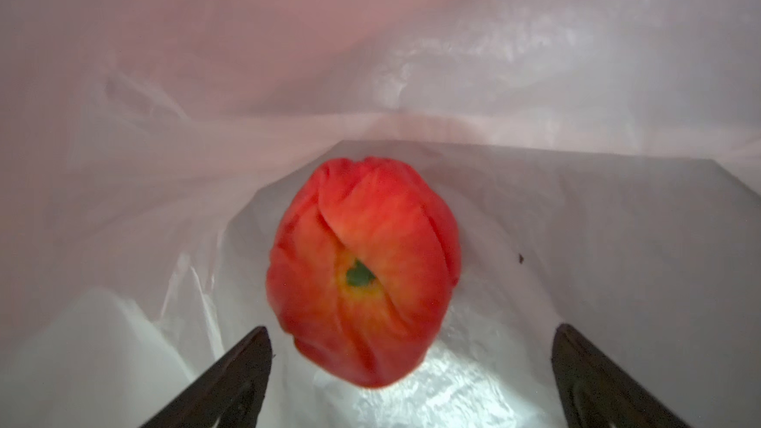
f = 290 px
### Looking at this frame, how far are the fingertips from the plastic bag at (627,240)? Tell me briefly.
roughly 96 millimeters

